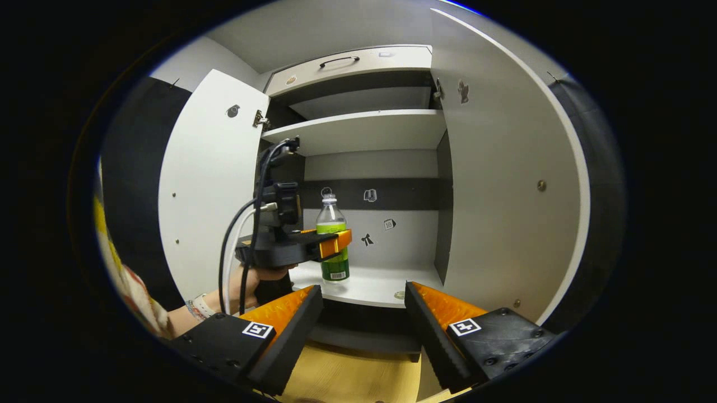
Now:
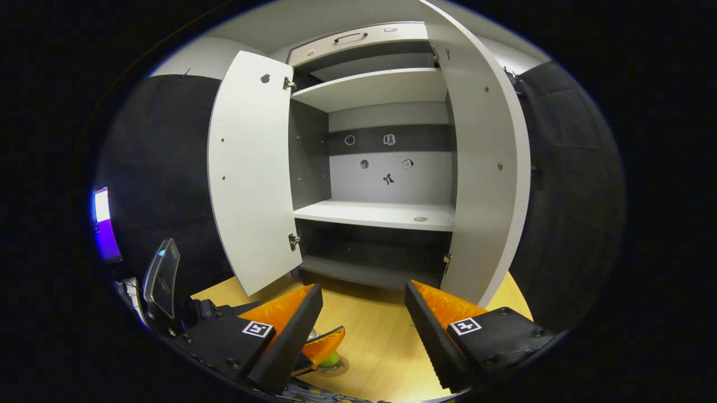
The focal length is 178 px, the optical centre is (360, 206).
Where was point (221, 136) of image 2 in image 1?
[172, 190]
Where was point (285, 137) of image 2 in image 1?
[251, 189]
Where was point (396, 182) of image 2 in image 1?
[376, 243]
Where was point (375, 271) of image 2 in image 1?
[350, 336]
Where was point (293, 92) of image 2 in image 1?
[266, 130]
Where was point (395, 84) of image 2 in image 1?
[384, 130]
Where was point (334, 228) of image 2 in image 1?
hidden
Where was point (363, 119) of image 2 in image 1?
[343, 168]
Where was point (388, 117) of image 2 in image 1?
[371, 168]
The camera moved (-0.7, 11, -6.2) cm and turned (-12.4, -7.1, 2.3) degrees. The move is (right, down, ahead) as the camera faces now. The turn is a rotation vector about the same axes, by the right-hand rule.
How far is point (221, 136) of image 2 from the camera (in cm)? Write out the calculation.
Match in image 1: (172, 190)
Lens distortion: too large to triangulate
Estimated depth ≈ 27.6 cm
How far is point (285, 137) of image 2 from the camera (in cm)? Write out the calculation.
Match in image 1: (251, 189)
Lens distortion: too large to triangulate
Estimated depth ≈ 46.8 cm
